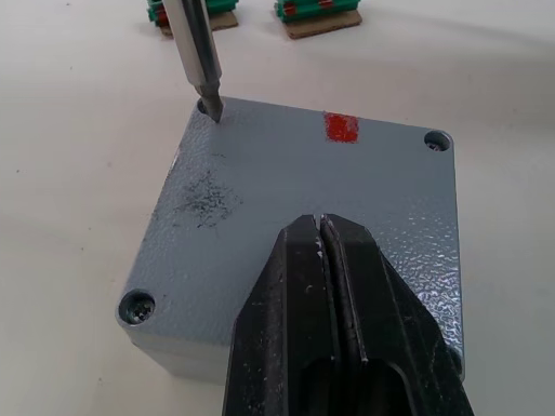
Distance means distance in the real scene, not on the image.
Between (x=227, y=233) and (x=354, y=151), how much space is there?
4.1cm

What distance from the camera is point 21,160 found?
0.565 ft

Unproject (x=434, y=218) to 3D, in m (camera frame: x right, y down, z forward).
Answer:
(0.039, 0.003, 0.107)

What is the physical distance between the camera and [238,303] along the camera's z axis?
0.093m

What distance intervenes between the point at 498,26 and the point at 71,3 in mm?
233

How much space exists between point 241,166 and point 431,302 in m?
0.056

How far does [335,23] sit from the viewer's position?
8.73 inches

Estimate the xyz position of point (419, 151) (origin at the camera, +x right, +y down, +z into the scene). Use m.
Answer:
(0.039, -0.016, 0.117)

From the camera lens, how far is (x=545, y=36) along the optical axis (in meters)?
0.224

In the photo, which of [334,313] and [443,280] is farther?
[443,280]

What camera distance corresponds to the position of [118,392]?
13.1 cm

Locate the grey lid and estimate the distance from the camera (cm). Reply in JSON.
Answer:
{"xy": [289, 185], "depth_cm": 10.9}

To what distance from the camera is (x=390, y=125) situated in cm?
12.1

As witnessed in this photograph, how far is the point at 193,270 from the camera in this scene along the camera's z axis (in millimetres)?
97

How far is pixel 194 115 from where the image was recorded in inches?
4.70

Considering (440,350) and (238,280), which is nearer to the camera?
(440,350)

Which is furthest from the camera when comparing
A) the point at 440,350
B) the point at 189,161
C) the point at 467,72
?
the point at 467,72

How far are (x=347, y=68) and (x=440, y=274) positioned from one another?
5.56 inches
